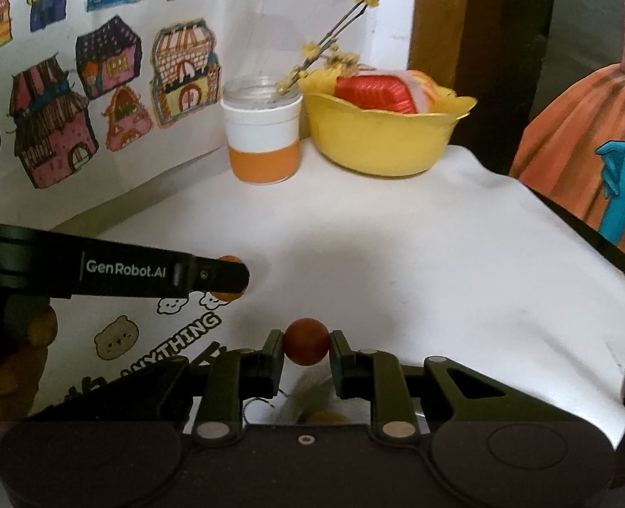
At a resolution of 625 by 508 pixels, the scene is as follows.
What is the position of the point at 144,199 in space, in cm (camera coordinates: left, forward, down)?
(17.9, 30.1, -5.9)

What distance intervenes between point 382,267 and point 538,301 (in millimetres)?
157

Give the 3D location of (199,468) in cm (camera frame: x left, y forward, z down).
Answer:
(1.9, 4.3, 3.7)

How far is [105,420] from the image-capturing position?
0.050 meters

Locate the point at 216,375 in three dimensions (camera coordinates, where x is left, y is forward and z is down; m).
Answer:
(0.026, 0.078, 0.032)

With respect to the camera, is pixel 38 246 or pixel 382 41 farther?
pixel 382 41

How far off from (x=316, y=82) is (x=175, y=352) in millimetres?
358

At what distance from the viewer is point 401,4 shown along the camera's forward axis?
1.173 ft

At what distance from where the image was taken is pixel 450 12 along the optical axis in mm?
313

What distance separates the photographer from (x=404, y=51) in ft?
1.331

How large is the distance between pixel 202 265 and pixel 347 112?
0.222 m

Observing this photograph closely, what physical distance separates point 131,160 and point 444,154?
0.398 m

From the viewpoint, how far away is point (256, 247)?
0.899 feet

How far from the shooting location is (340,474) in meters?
0.043

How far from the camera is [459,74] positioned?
38.1 centimetres

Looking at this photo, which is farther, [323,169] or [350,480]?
[323,169]

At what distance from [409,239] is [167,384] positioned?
257mm

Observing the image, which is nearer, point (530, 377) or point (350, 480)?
point (350, 480)

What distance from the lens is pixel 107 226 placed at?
281 millimetres

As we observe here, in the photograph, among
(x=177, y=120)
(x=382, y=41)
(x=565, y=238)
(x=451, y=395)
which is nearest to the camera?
(x=451, y=395)

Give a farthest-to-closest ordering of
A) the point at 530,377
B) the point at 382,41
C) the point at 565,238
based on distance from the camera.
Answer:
1. the point at 382,41
2. the point at 565,238
3. the point at 530,377

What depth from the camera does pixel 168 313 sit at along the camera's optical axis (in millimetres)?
219

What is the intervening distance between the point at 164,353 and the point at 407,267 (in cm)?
20.4
